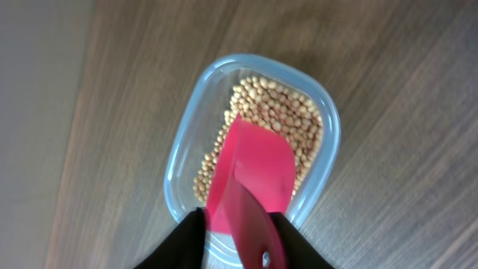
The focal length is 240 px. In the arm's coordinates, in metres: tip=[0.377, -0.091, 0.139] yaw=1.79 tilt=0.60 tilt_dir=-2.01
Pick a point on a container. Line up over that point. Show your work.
Container: at (236, 66)
Spot straight below the gripper: (286, 182)
Offset right in the picture ≈ -0.047 m
Offset up in the picture ≈ 0.078 m
Picture right, in the arm's axes = (cos(yaw), sin(yaw)) = (cos(1.79), sin(1.79)) = (-0.217, 0.976)
Picture up, in the arm's axes = (-sin(yaw), cos(yaw)) = (-0.976, -0.217)
Move = offset right · picture right + offset up · picture up = -0.047 · (-0.217, 0.976) + 0.078 · (-0.976, -0.217) = (-0.066, -0.063) m
Goal = tip + move = (0.377, -0.091) + (-0.066, -0.063) = (0.311, -0.154) m
Distance to move = √((-0.066)² + (-0.063)²) = 0.091 m
Lined up to begin with (within 0.02 m)? 0.091 ≥ 0.02, so no
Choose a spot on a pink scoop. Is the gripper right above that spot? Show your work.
Pink scoop: at (256, 163)
Spot straight below the gripper: (286, 182)
Offset right in the picture ≈ -0.013 m
Offset up in the picture ≈ 0.013 m
Picture right, in the arm's axes = (cos(yaw), sin(yaw)) = (cos(1.79), sin(1.79)) = (-0.217, 0.976)
Picture up, in the arm's axes = (-sin(yaw), cos(yaw)) = (-0.976, -0.217)
Move = offset right · picture right + offset up · picture up = -0.013 · (-0.217, 0.976) + 0.013 · (-0.976, -0.217) = (-0.010, -0.016) m
Goal = tip + move = (0.377, -0.091) + (-0.010, -0.016) = (0.367, -0.107) m
Distance to move = √((-0.010)² + (-0.016)²) = 0.019 m
Lined up (within 0.02 m)? 0.019 < 0.02, so yes
